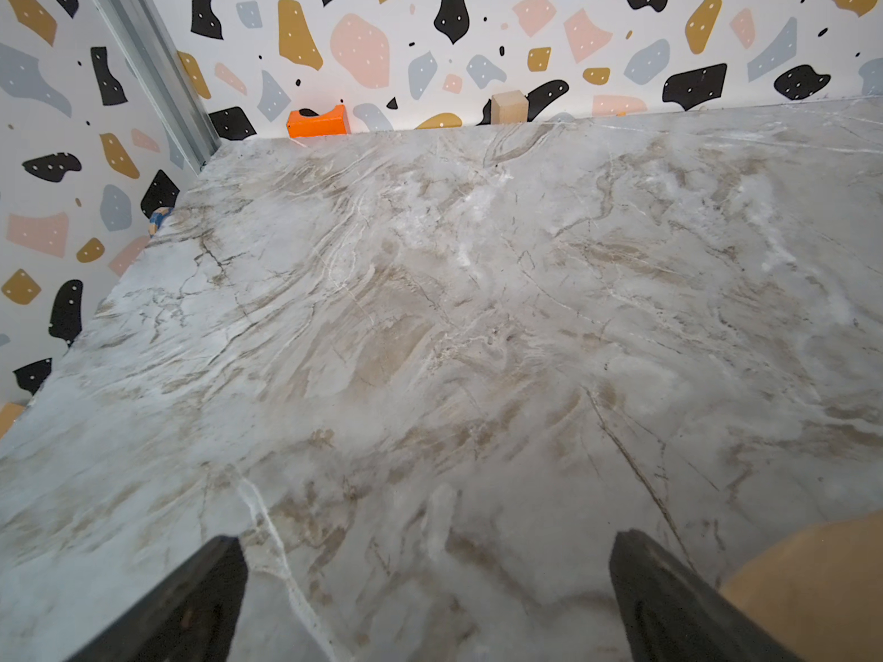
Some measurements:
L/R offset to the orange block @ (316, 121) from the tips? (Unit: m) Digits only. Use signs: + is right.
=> -0.115
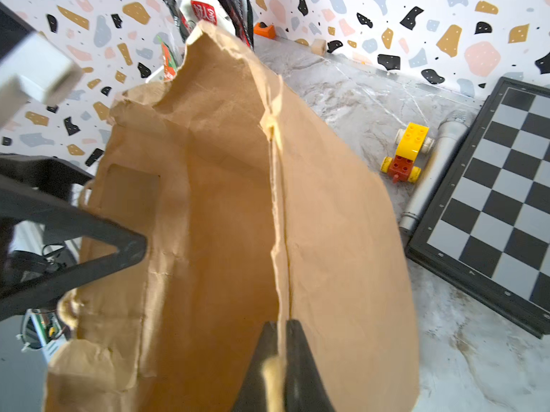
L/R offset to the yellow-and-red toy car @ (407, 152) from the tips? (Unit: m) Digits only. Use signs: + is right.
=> +0.199
